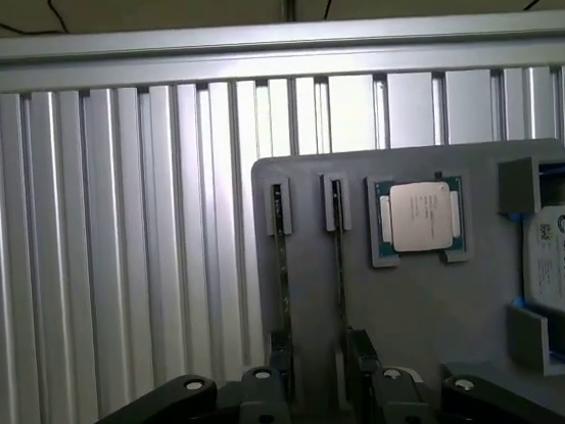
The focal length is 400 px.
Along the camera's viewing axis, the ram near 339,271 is 26 cm out.
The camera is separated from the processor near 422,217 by 25 cm.
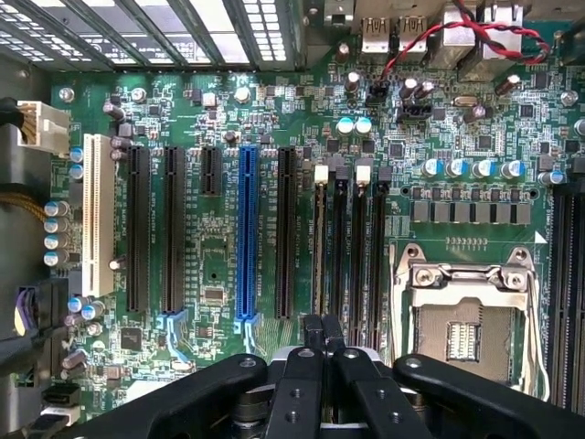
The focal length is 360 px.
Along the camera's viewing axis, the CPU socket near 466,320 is 19 cm out.
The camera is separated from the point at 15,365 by 14 cm.
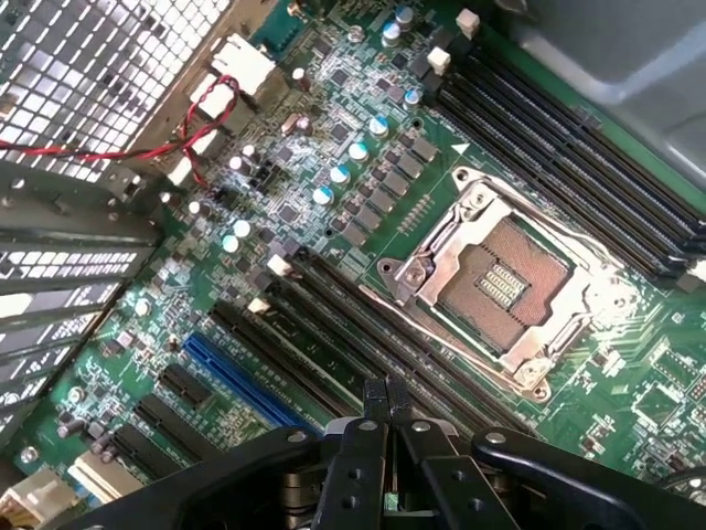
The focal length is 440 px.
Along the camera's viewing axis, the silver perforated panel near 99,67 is 14 cm out.
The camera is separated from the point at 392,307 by 20 cm.
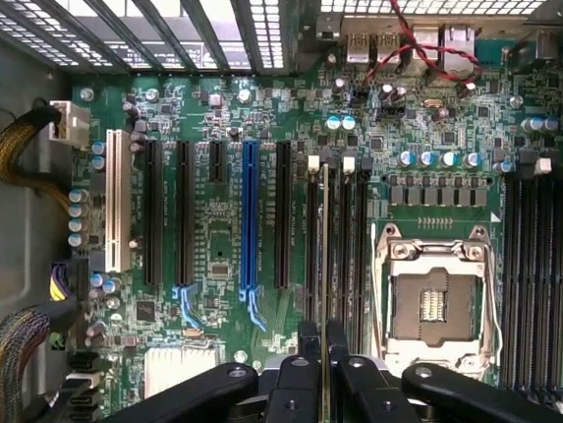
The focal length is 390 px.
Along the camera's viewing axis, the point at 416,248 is 24 cm out.
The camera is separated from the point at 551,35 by 22 cm.
